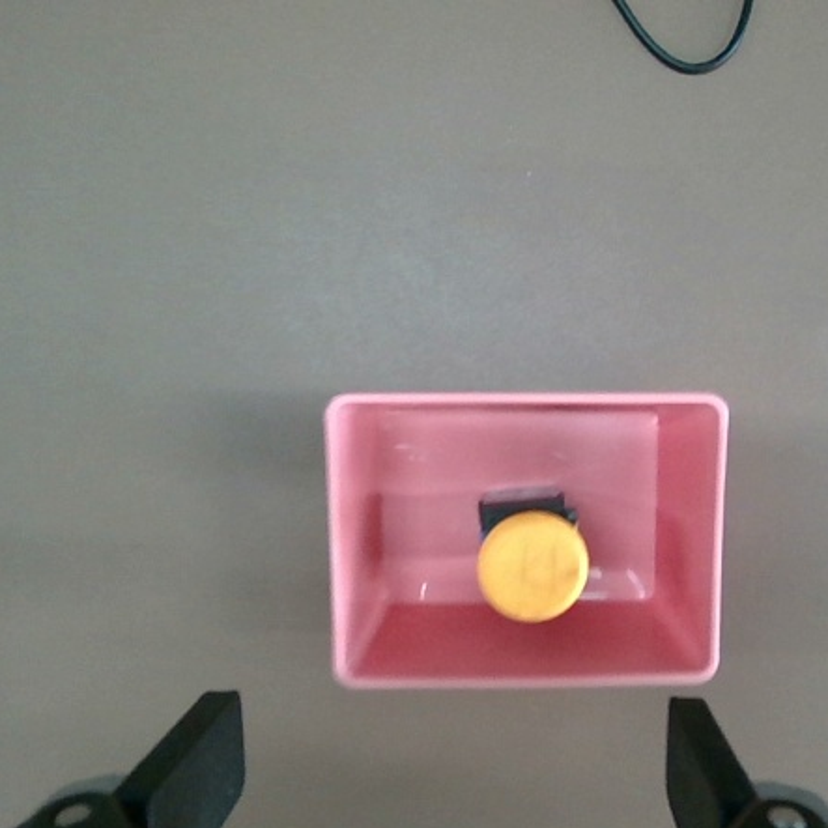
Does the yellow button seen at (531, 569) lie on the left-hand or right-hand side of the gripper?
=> right
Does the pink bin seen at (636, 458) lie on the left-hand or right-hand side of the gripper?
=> right
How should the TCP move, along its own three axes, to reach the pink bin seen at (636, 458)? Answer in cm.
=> right: 7.1 centimetres; up: 3.6 centimetres; forward: 17.6 centimetres
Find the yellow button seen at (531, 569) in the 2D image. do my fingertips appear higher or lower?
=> lower
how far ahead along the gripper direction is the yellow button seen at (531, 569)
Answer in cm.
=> 9.5 centimetres
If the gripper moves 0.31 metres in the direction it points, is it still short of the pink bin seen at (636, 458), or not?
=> nope
